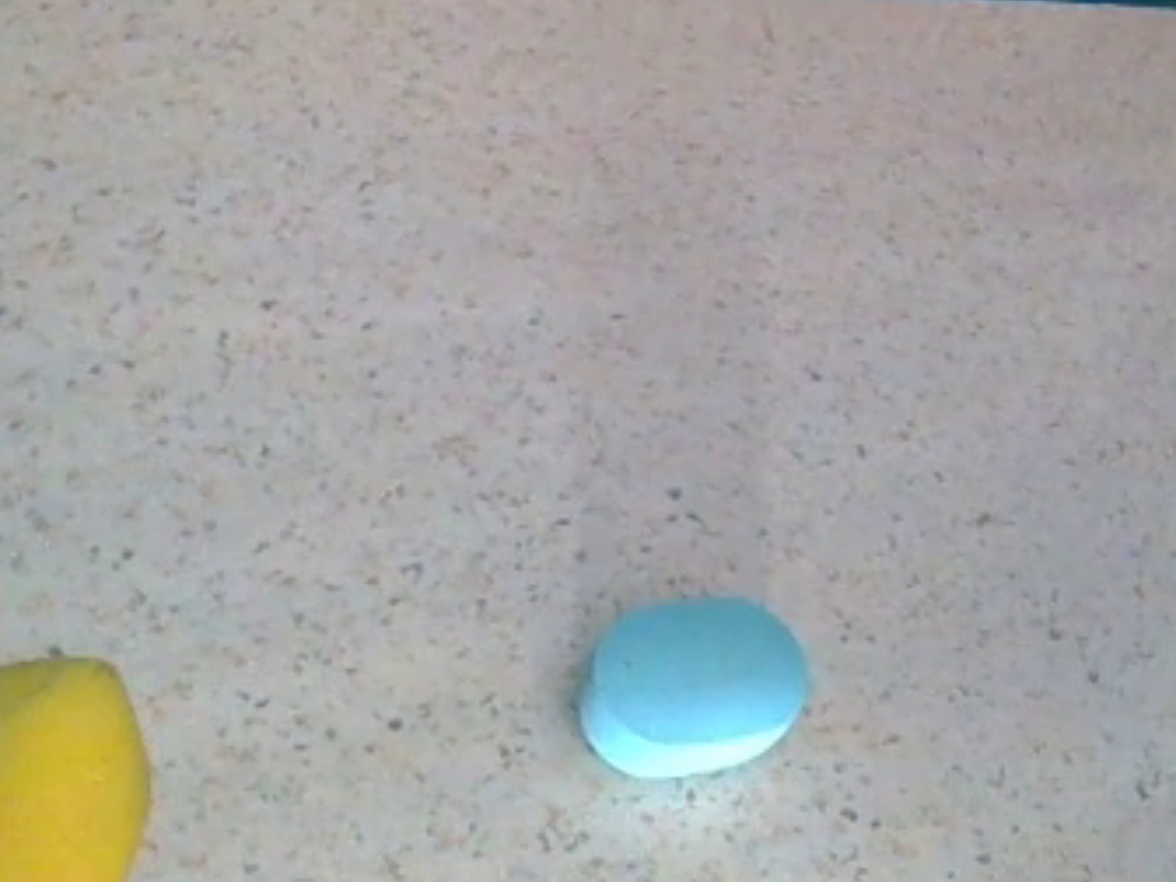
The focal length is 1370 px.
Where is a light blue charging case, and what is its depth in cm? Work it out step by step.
Location: (698, 684)
Edge pixels: (582, 709), (801, 665)
Size in the image = √((801 − 582)² + (709 − 665)²) = 223 px
Physical size ≈ 5.9 cm
Distance = focal length × physical size ÷ size in the image = 1370 × 5.9 ÷ 223 = 36.2 cm
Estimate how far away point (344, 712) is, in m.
0.334
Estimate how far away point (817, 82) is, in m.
0.596
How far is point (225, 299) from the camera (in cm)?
40.3
